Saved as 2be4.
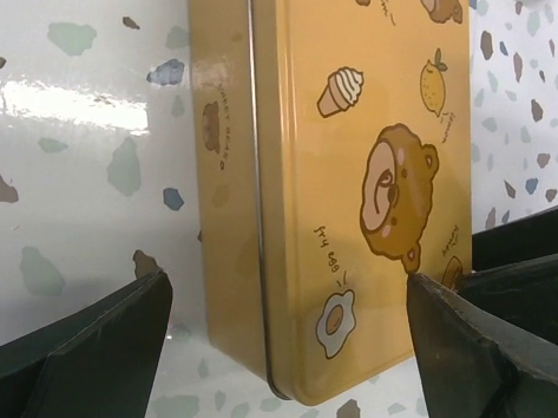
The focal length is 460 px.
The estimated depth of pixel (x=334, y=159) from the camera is 15.1 centimetres.
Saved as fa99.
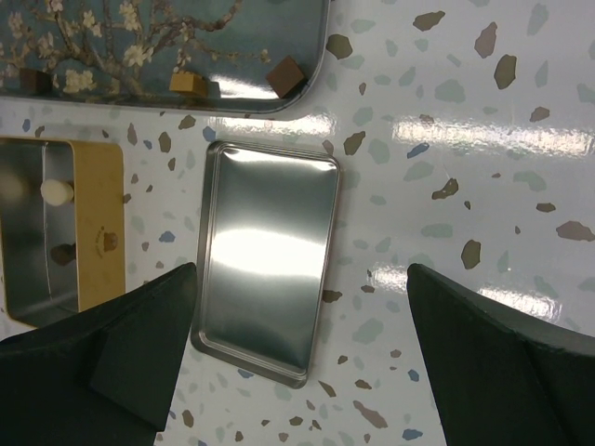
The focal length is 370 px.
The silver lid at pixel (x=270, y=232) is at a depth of 30.4 centimetres.
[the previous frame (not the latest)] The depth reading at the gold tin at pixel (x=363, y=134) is 15.9 centimetres.
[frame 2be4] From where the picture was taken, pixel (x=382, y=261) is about 16.9 centimetres away.
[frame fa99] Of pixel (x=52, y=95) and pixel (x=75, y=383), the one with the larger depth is pixel (x=52, y=95).
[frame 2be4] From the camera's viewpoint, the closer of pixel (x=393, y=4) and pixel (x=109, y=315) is pixel (x=109, y=315).
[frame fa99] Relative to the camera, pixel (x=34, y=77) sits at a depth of 35.6 centimetres.
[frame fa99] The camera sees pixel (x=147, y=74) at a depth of 32.5 centimetres.
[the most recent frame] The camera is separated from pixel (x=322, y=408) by 30.9 centimetres.
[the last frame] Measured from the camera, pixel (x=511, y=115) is 22.9 centimetres away.
